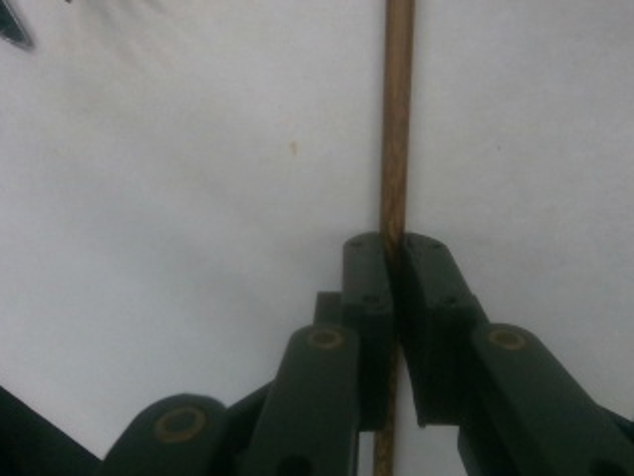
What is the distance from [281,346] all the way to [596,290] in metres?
0.081

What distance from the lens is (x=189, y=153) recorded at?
0.368 ft

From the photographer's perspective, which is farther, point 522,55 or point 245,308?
point 245,308

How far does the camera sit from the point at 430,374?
0.070 m

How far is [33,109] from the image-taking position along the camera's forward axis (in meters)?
0.117

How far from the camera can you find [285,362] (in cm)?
6.2

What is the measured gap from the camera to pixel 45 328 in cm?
12.8

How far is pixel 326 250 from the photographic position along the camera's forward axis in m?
0.110

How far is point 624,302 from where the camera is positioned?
0.327 ft

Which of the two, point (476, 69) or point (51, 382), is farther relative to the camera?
point (51, 382)

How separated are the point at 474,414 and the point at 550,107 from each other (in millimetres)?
71

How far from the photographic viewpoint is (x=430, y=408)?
71mm

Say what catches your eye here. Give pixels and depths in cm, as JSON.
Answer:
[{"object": "chopstick", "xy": [396, 117], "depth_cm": 10.1}]

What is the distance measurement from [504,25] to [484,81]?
1.3 cm

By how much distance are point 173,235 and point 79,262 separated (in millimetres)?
28

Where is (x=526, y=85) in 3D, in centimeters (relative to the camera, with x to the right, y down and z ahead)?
(4.8, -3.5, 9.6)

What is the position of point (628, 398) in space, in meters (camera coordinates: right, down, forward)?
(0.079, 0.041, 0.103)
